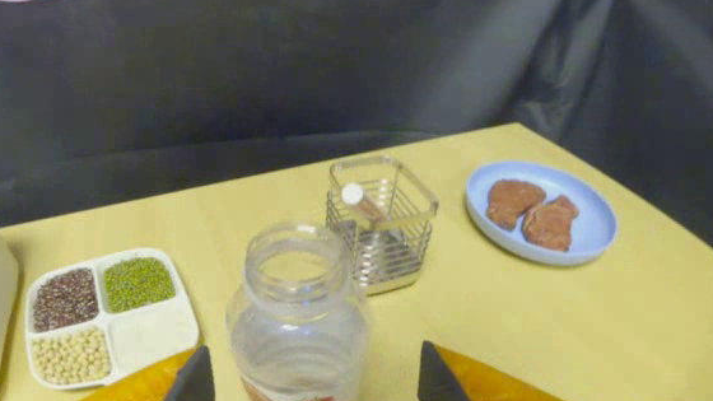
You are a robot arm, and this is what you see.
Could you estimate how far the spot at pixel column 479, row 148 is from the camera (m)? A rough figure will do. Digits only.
0.66
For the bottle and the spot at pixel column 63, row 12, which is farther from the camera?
spot at pixel column 63, row 12
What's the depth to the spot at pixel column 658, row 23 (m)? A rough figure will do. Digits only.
0.73
